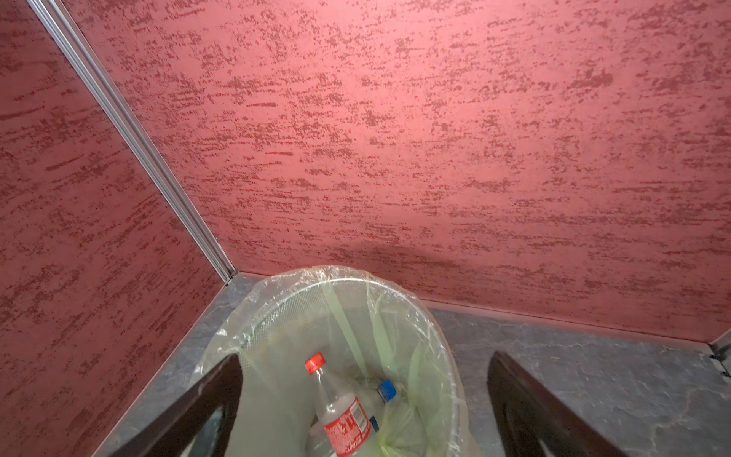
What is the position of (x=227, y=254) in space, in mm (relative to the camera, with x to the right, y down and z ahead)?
(-425, 99, 821)

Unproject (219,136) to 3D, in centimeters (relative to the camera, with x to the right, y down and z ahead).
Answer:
(-29.2, -16.5, 52.9)

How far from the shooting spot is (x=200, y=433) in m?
0.08

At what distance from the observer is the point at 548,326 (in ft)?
1.81

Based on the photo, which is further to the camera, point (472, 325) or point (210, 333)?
point (210, 333)

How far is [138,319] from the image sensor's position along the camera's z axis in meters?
0.62

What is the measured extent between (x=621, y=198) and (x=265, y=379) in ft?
1.89

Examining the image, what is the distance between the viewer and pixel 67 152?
0.49 meters

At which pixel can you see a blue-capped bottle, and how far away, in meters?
(385, 390), 0.477 meters

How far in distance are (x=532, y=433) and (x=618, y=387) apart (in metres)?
0.60

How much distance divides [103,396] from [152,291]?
0.22 meters

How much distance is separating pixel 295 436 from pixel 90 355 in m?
0.49

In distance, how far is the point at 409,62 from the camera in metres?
0.35

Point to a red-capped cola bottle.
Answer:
[339, 415]

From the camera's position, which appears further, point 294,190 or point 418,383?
point 294,190

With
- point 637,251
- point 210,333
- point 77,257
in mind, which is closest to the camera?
point 637,251

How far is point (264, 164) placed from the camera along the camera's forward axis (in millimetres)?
541

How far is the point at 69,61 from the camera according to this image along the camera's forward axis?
485mm

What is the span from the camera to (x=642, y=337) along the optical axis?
50.8 cm
